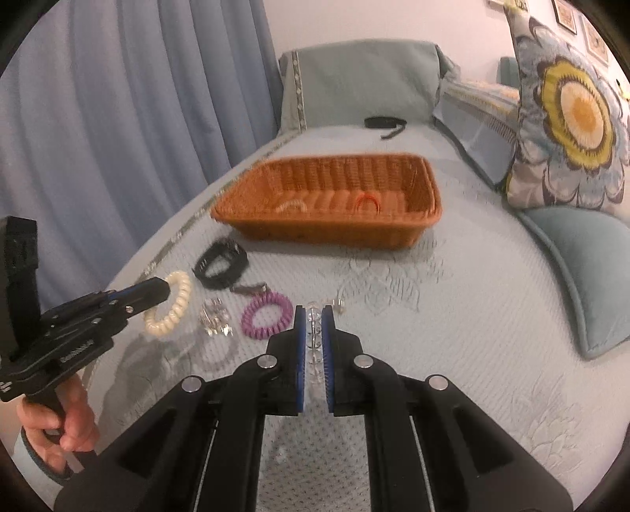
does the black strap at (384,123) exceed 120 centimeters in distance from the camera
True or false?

false

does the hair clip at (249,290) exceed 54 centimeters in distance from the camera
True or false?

false

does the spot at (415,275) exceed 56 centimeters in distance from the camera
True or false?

false

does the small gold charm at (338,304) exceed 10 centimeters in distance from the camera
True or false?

true

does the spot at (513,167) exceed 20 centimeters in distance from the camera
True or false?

true

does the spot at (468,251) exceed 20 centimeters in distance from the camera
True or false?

true

